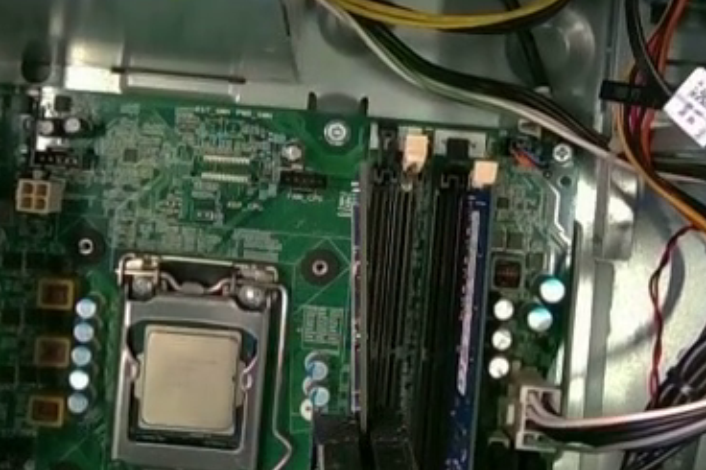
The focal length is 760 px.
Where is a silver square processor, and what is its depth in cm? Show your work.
Pixel: (190, 365)
Edge pixels: (184, 430), (191, 329)
Apparent span = √((191 - 184)² + (430 - 329)²) = 101 px
Actual span ≈ 3.2 cm
Distance = focal length × actual span / apparent span = 760 × 3.2 / 101 = 24.1 cm
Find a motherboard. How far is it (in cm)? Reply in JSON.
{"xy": [110, 298], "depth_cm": 24.1}
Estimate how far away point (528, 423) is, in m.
0.22
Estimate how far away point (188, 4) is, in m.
0.13
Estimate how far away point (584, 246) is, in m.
0.25
